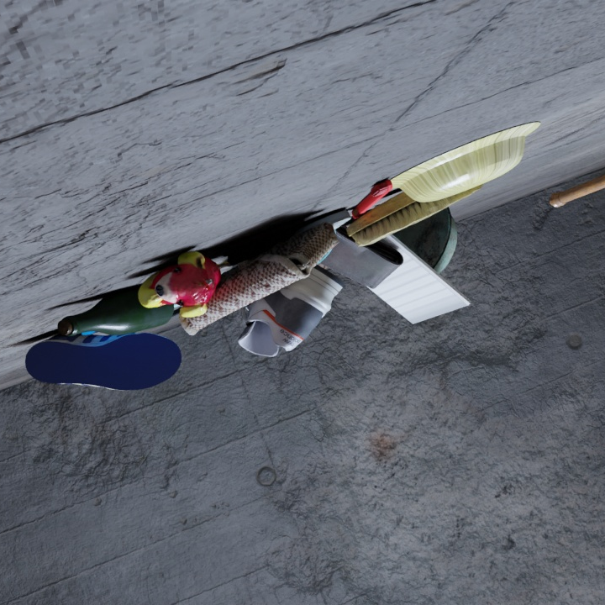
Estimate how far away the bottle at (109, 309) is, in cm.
94.1
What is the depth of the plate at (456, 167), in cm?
87.5
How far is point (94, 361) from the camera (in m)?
1.18
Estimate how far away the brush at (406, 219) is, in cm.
99.9
